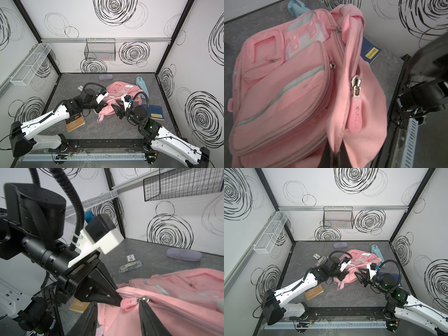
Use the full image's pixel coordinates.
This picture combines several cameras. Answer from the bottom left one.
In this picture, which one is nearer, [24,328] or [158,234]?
[24,328]

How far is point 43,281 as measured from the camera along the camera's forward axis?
2.166 ft

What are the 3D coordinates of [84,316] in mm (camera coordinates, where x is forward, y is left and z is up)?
(73, 21, -45)

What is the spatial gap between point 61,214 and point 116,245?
0.099 m

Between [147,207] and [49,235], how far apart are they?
68.9 cm

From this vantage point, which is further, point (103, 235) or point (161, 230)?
point (161, 230)

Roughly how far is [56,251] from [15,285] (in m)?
0.650

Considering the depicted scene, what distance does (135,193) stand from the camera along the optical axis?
691mm

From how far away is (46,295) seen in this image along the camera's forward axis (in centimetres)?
59.7

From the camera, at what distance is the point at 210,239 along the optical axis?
465 millimetres

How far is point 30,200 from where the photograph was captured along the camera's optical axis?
4.76 inches

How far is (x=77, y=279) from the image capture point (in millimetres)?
135

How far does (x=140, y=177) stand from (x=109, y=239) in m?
0.629

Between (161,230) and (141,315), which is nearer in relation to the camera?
(141,315)

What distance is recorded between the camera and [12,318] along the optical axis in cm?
32.7

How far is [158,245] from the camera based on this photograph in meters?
0.663

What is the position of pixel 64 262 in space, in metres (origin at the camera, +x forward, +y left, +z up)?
(0.162, 0.078, -0.017)
